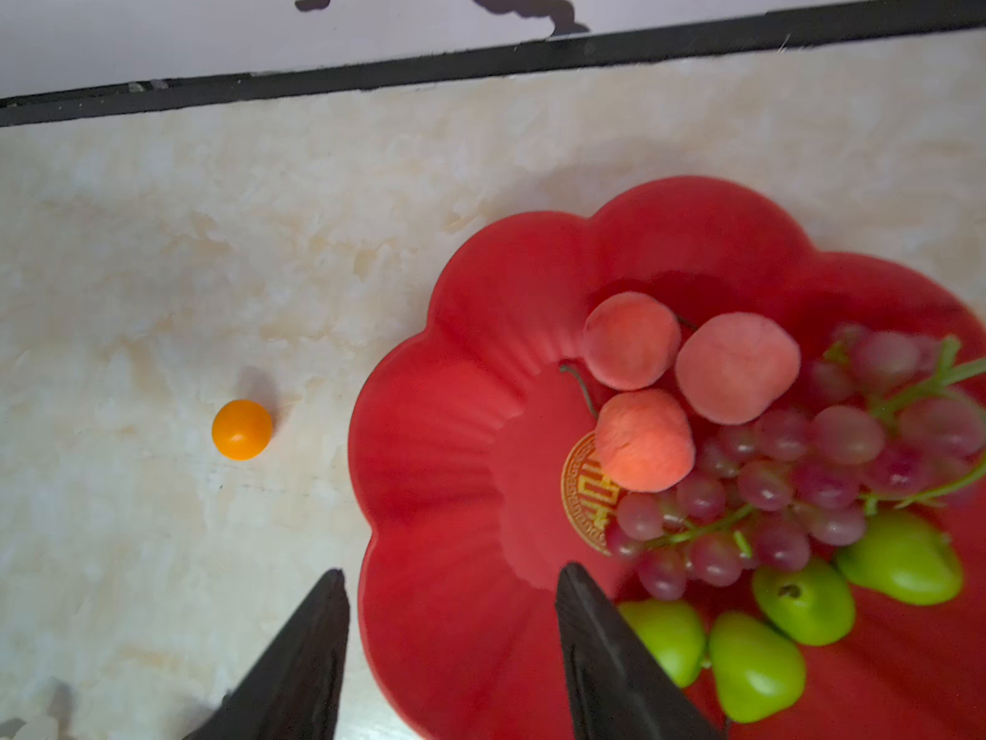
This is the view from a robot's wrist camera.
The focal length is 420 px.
Would a small move of the gripper to the camera's left take it farther from the peach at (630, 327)?

Yes.

Which has less clearance from the photo's top edge, the peach or the gold emblem?

The peach.

